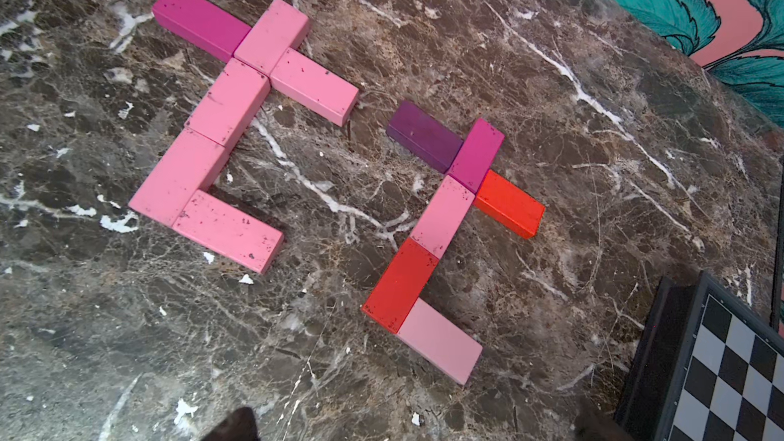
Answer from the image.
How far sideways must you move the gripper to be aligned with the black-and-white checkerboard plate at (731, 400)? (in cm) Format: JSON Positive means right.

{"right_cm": 26}

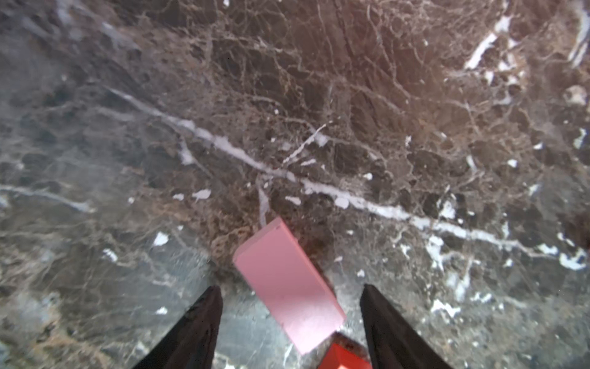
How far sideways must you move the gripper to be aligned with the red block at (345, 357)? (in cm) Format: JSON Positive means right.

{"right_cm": 3}

